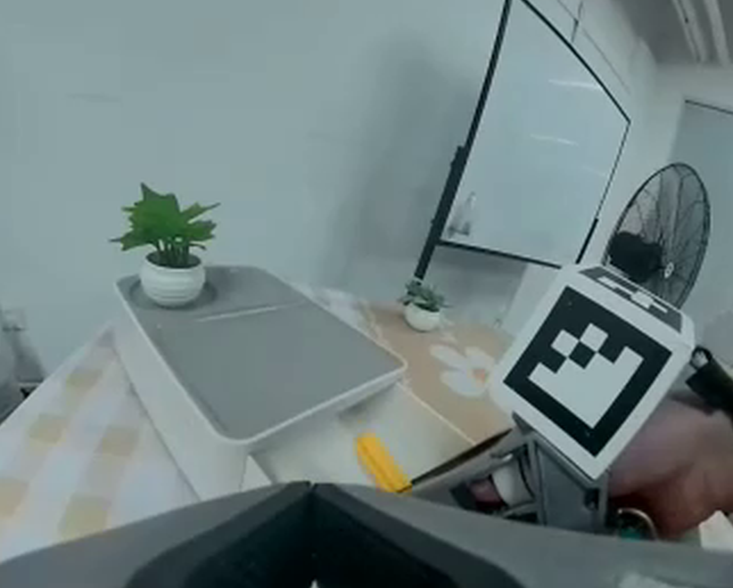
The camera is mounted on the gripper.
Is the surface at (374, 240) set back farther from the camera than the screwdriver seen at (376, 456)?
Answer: yes
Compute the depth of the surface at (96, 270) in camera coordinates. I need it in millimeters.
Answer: 839 mm
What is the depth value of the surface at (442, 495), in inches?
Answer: 6.7 in
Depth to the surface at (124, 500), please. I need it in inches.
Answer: 7.1 in
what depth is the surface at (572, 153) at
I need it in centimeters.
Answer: 134.3 cm
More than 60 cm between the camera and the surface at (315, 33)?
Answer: yes
